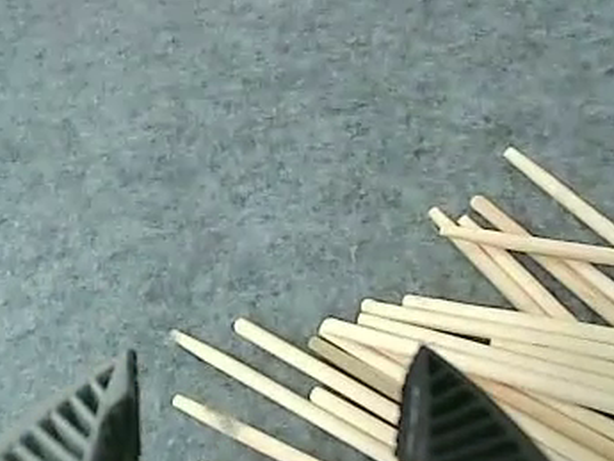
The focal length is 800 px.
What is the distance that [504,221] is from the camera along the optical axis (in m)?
0.290

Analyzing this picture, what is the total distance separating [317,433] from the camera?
0.257 meters

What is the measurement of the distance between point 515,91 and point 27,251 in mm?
204

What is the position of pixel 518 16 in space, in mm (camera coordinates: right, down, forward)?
(87, -89, 351)

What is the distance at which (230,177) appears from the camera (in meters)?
0.323

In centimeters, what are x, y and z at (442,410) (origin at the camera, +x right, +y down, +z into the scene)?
(1.9, 2.5, 11.6)

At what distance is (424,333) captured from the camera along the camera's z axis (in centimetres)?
26.3

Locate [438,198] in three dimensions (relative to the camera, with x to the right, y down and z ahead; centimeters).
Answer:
(4.8, -1.2, 30.3)

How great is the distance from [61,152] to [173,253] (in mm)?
84

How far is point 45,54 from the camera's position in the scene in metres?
0.385

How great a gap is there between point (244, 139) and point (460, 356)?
13.1cm

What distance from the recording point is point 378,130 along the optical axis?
1.070ft

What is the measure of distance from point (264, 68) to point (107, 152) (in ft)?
0.257

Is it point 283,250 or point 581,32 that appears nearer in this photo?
point 283,250

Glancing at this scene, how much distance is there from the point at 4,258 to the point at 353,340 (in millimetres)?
149

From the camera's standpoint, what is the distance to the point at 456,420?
0.113 metres

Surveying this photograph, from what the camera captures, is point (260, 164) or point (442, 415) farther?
point (260, 164)

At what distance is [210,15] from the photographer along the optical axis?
382 mm

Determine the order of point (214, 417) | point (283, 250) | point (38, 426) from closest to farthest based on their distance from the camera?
point (38, 426) → point (214, 417) → point (283, 250)

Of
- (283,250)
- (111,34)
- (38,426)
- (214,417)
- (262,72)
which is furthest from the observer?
(111,34)

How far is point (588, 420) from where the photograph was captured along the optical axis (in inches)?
9.70

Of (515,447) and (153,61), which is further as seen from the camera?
(153,61)

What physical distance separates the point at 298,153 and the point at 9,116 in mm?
142
